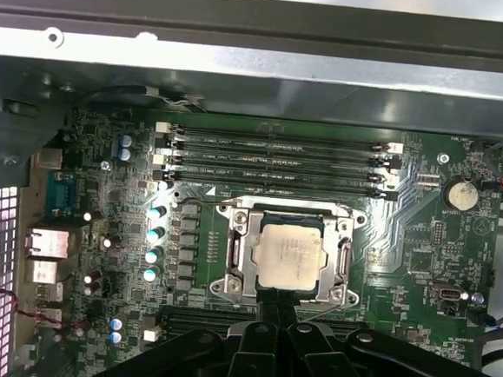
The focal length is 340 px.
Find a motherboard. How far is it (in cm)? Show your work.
Location: (180, 214)
Edge pixels: (33, 236), (492, 269)
Size in pixels = sqrt((492 - 33)**2 + (269 - 236)**2) = 460 px
True size ~ 30.6 cm
Depth = focal length * true size / size in pixels = 340 * 30.6 / 460 = 22.6 cm
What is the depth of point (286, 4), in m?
0.084
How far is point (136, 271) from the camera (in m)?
0.241
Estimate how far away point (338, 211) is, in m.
0.238
